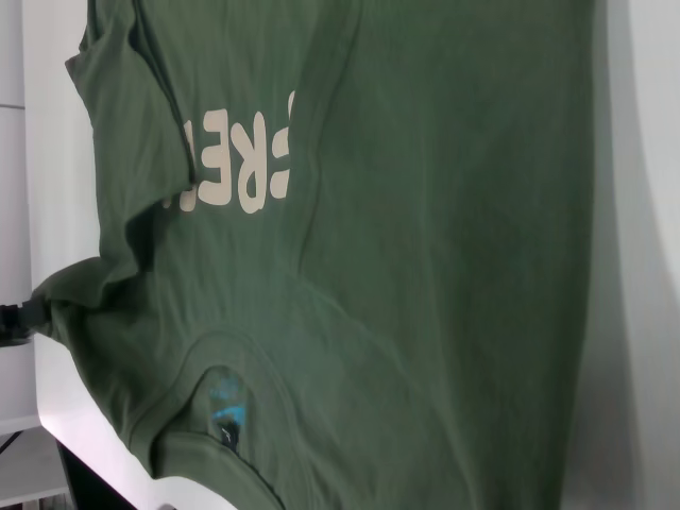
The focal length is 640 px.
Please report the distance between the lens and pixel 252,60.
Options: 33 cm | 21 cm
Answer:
33 cm
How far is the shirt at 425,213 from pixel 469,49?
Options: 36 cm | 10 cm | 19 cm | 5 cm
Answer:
5 cm
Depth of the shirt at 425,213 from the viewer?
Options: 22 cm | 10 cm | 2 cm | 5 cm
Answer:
22 cm
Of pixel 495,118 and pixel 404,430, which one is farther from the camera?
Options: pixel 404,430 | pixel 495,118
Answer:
pixel 404,430
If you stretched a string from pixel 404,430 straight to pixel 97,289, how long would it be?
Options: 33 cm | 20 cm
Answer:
33 cm
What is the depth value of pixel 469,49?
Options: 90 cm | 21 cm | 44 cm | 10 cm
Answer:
21 cm
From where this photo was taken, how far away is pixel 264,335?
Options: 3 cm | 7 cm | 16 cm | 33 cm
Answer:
33 cm
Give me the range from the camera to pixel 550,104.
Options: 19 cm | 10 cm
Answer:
19 cm
